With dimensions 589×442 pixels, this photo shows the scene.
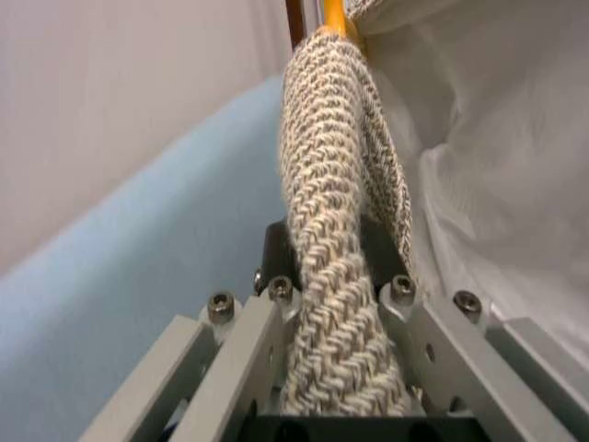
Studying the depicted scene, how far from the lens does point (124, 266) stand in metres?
0.369

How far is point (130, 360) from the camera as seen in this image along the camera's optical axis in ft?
1.244

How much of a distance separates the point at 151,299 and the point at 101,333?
0.065m

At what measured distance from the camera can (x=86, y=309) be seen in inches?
13.24

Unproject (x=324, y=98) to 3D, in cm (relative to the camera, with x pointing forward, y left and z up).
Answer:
(12.9, -1.4, 4.1)

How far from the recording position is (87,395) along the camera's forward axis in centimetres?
33.9

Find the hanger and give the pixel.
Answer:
(333, 13)

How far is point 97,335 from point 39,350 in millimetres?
53

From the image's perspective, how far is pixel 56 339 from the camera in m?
0.313

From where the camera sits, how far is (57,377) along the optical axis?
0.314 m

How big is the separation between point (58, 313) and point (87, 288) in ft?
0.105

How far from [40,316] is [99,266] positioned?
2.52 inches

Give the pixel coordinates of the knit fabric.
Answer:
(340, 185)

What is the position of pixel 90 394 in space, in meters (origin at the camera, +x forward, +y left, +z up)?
(0.341, 0.231, -0.147)

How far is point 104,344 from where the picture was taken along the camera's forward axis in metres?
0.352

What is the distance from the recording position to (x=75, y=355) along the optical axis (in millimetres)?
327
